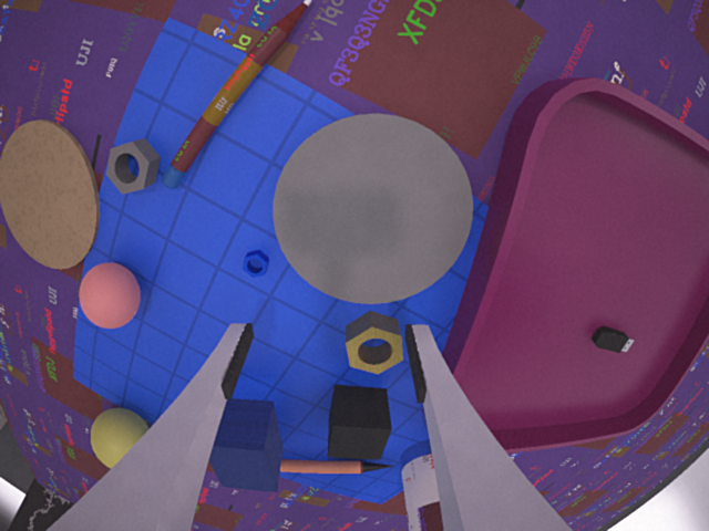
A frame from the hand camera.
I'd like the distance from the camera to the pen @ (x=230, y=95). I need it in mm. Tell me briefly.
That's 145 mm.
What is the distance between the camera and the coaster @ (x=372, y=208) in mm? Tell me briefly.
178 mm or so.
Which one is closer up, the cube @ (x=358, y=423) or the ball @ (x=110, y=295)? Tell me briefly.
It looks like the ball is nearer.
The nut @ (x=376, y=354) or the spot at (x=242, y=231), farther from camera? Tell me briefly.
The nut @ (x=376, y=354) is the farther one.
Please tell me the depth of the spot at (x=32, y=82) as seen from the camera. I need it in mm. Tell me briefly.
Looks like 135 mm.
